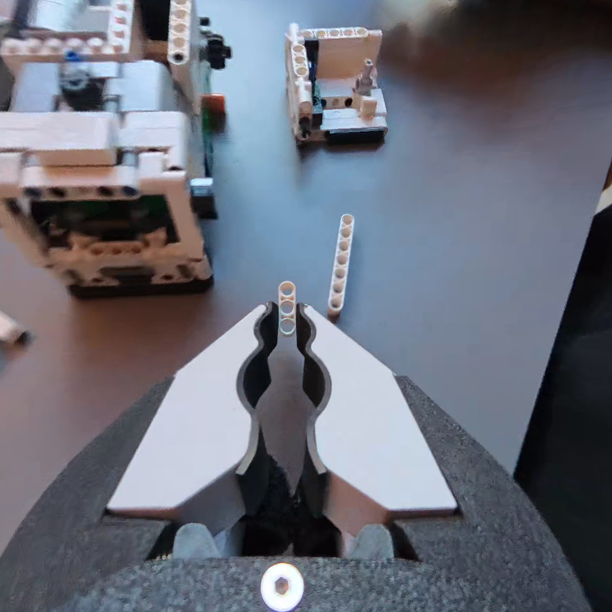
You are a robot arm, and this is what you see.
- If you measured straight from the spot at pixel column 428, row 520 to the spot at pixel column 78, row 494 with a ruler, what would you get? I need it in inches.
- 2.6 inches
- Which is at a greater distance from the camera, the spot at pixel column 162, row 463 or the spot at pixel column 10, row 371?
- the spot at pixel column 10, row 371
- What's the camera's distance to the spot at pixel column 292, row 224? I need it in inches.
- 7.7 inches
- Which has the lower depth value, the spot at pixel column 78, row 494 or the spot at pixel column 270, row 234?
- the spot at pixel column 78, row 494
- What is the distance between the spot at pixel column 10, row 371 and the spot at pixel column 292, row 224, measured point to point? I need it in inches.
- 6.1 inches
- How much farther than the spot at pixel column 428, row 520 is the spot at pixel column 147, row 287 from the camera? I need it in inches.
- 4.2 inches
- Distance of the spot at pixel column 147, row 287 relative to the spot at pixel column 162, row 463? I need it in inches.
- 4.6 inches
